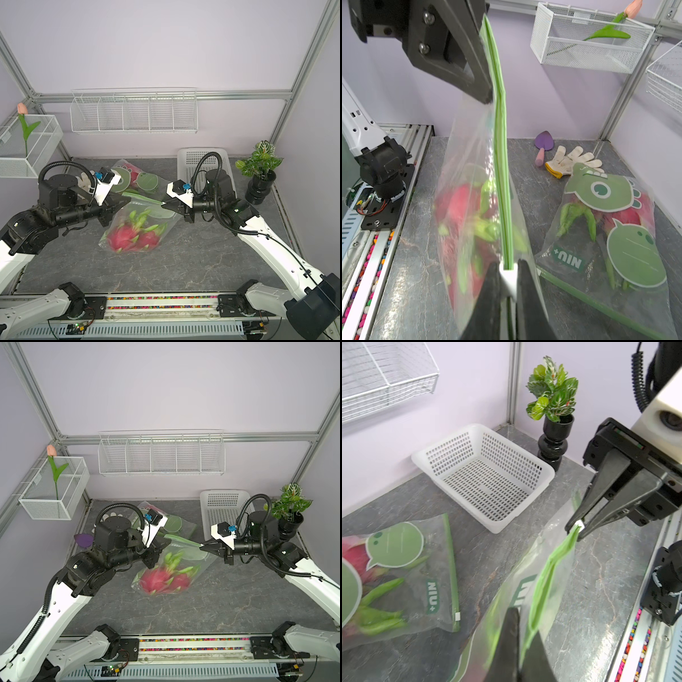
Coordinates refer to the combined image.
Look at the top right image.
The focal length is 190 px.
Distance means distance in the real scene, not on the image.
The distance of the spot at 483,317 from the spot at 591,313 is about 40.3 cm.
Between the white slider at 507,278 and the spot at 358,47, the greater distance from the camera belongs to the spot at 358,47.
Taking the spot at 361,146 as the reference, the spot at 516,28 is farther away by 19.8 cm.
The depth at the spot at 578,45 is 47.2 cm.
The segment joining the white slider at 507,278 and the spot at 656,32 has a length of 81.8 cm.
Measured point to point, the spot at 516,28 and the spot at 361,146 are 50.1 cm apart.
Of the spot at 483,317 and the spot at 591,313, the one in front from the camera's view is the spot at 483,317.
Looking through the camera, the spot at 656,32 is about 60.2 cm away.
